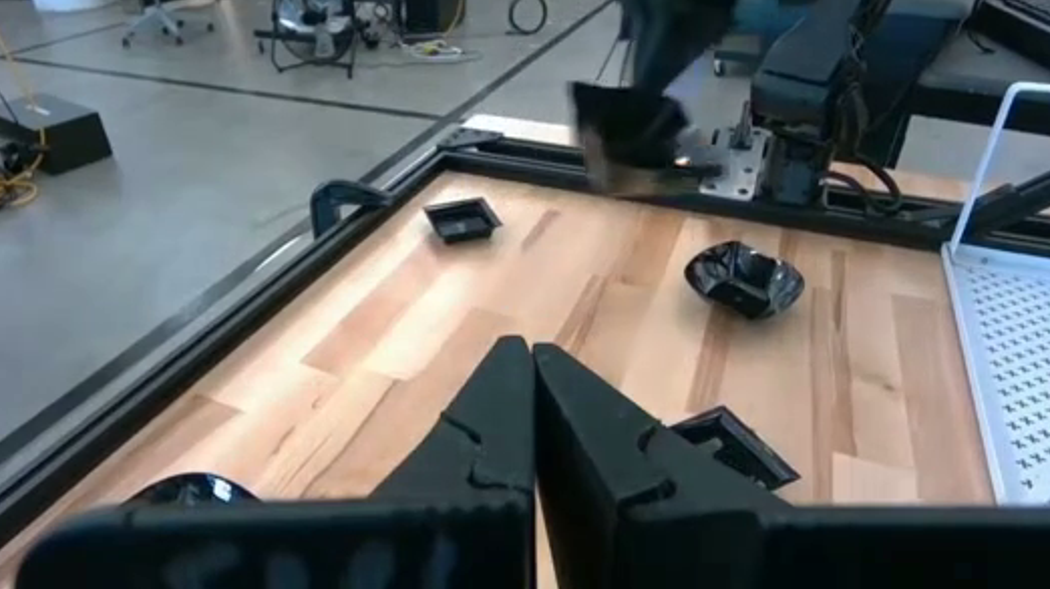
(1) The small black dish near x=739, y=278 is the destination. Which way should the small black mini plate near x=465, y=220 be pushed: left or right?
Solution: right
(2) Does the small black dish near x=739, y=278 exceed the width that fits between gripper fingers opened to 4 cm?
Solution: yes
